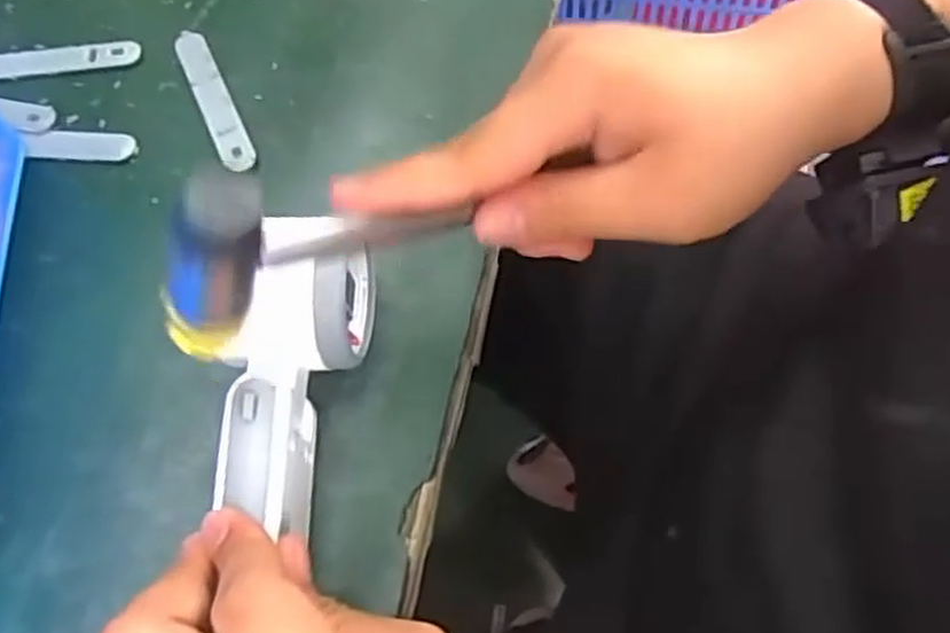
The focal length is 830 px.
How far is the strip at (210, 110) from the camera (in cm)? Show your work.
Opposite edges: (184, 30), (246, 172)
Real size: about 7.5 cm
Apparent size = sqrt((246 - 184)^2 + (172 - 30)^2) = 155 px
Depth = focal length * real size / apparent size = 830 * 7.5 / 155 = 40.2 cm
